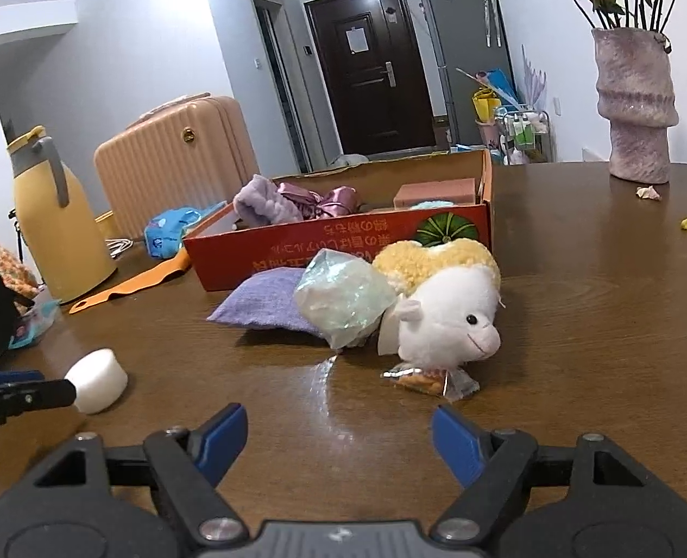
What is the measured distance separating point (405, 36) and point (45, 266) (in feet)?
15.239

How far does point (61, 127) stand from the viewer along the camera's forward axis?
120.92 inches

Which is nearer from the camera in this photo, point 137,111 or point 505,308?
point 505,308

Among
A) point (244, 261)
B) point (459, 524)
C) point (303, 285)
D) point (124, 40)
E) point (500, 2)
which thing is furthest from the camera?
point (124, 40)

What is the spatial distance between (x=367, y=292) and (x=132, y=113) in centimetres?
346.2

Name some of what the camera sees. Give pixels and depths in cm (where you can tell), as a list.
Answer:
- crinkled clear bag (346, 299)
- small wrapper (428, 380): 23.7 cm
- dark door (368, 71): 436.9 cm

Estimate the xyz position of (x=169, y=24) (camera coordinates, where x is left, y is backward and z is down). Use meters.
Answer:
(1.311, -2.441, -1.992)

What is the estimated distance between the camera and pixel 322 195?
1.960 feet

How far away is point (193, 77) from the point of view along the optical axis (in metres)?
2.643

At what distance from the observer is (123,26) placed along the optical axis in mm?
2484

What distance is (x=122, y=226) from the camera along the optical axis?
0.758 meters

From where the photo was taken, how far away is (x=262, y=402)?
27.1 cm

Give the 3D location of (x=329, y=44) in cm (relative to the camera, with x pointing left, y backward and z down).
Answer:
(16.5, -428.7, -283.6)

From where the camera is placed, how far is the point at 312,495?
0.193m

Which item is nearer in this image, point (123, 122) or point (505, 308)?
point (505, 308)

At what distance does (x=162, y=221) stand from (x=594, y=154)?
1.408 m

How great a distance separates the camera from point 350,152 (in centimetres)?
489.4

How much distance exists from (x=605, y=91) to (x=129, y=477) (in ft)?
2.225
